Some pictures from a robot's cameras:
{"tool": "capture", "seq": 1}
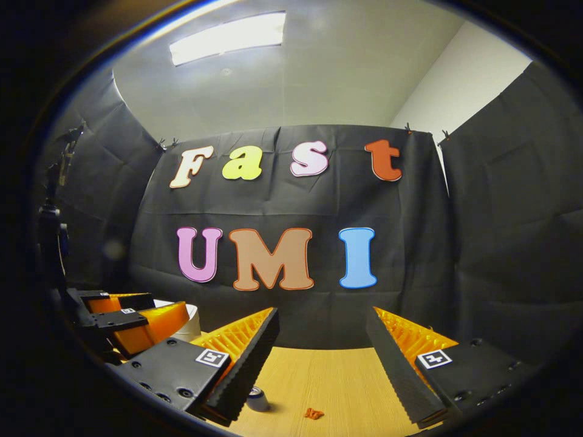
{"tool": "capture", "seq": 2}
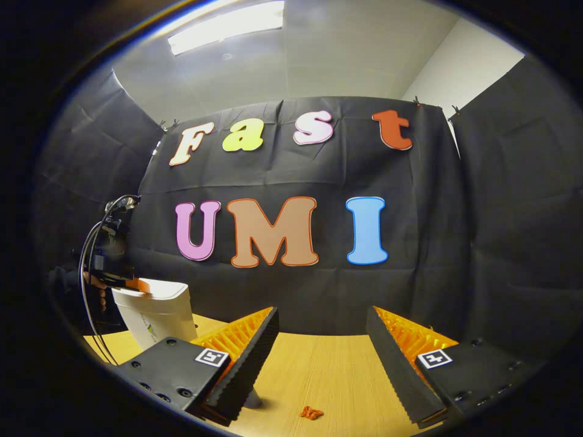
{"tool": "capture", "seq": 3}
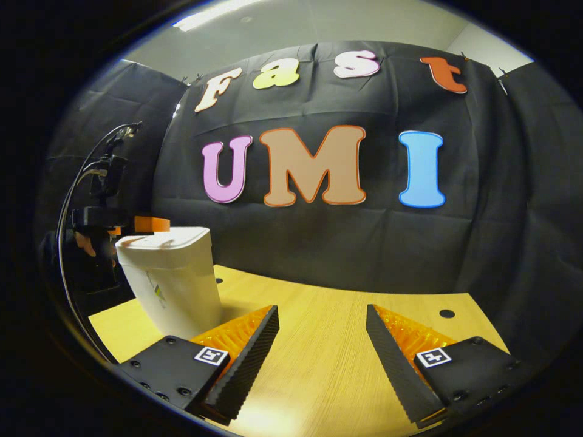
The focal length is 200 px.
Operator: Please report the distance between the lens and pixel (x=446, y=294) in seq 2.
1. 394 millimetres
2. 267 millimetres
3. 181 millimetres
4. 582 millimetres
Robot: 4.
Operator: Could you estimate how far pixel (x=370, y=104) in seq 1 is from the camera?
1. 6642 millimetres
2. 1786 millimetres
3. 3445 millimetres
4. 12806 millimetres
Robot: 2.
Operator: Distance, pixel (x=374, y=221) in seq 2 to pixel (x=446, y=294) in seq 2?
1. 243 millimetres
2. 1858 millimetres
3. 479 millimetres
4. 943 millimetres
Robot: 3.
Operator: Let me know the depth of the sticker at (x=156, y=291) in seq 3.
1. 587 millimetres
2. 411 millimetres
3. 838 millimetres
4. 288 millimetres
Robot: 4.
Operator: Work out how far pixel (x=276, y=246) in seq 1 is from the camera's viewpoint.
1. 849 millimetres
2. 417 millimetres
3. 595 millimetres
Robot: 1.
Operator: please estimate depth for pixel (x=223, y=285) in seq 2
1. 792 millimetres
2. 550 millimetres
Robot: 1.
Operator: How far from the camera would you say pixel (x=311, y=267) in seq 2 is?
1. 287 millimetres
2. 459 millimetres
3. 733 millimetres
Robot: 3.
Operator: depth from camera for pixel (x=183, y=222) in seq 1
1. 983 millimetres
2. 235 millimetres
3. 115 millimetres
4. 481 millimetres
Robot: 1.
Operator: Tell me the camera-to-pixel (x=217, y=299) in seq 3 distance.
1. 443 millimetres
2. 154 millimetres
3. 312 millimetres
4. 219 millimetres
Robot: 1.
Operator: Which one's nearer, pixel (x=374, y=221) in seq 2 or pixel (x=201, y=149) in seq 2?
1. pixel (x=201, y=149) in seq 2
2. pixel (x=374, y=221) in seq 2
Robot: 2.
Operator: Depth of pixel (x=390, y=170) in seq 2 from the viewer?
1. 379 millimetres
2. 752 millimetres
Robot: 2.
